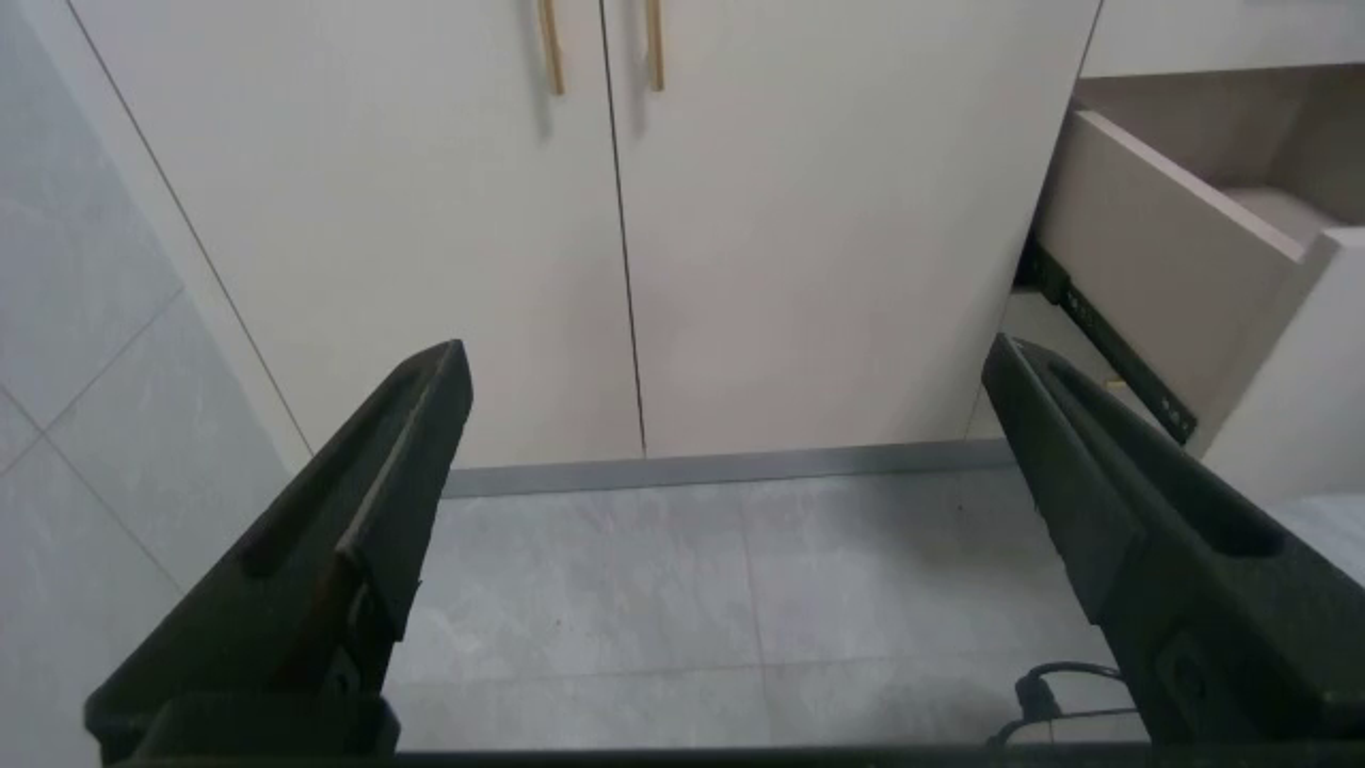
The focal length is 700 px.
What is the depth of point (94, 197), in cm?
58.2
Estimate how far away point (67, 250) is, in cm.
55.2
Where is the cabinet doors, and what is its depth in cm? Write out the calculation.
Location: (811, 214)
Edges: (625, 228), (1026, 228)
Size in pixels = 1026 - 625 = 401 px
True size ~ 41.5 cm
Depth = focal length * true size / size in pixels = 700 * 41.5 / 401 = 72.4 cm
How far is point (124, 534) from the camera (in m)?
0.594
